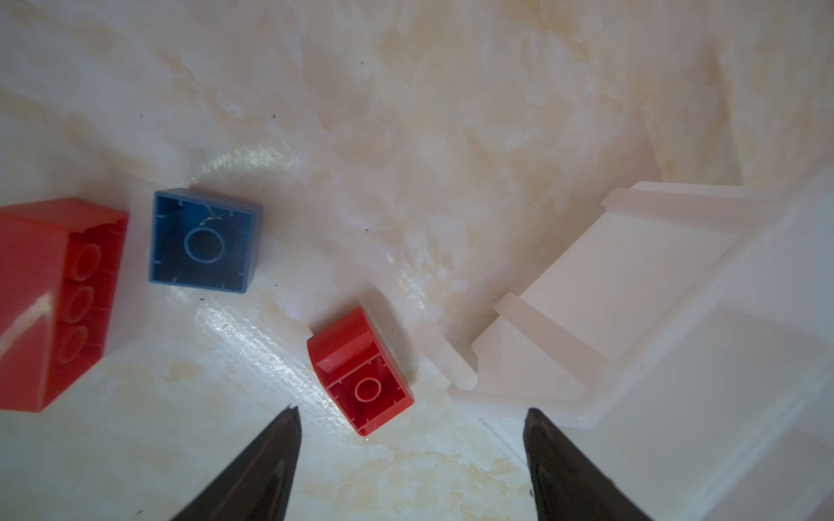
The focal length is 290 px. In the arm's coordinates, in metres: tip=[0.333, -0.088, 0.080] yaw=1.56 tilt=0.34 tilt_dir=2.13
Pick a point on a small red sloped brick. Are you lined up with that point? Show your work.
Small red sloped brick: at (361, 369)
Where the gripper would land: (375, 334)
Offset right in the picture ≈ -0.008 m
Offset up in the picture ≈ -0.019 m
Picture right, in the arm's axes = (cos(yaw), sin(yaw)) = (cos(1.56), sin(1.56)) = (0.011, 1.000)
Picture up, in the arm's axes = (-sin(yaw), cos(yaw)) = (-1.000, 0.011)
Move = offset right × picture right + offset up × picture up = -0.008 × (0.011, 1.000) + (-0.019) × (-1.000, 0.011) = (0.019, -0.008) m
Target = tip + move = (0.333, -0.088) + (0.019, -0.008) = (0.352, -0.096) m
Distance to move = √(0.019² + (-0.008)²) = 0.021 m
Lined up (within 0.02 m)? 0.021 ≥ 0.02, so no
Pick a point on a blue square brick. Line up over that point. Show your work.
Blue square brick: at (203, 241)
Where the gripper would land: (375, 334)
Offset right in the picture ≈ -0.065 m
Offset up in the picture ≈ 0.049 m
Picture right, in the arm's axes = (cos(yaw), sin(yaw)) = (cos(1.56), sin(1.56)) = (0.011, 1.000)
Picture up, in the arm's axes = (-sin(yaw), cos(yaw)) = (-1.000, 0.011)
Move = offset right × picture right + offset up × picture up = -0.065 × (0.011, 1.000) + 0.049 × (-1.000, 0.011) = (-0.050, -0.064) m
Target = tip + move = (0.333, -0.088) + (-0.050, -0.064) = (0.283, -0.152) m
Distance to move = √((-0.050)² + (-0.064)²) = 0.081 m
Lined up before moving (within 0.02 m)? 0.081 ≥ 0.02, so no
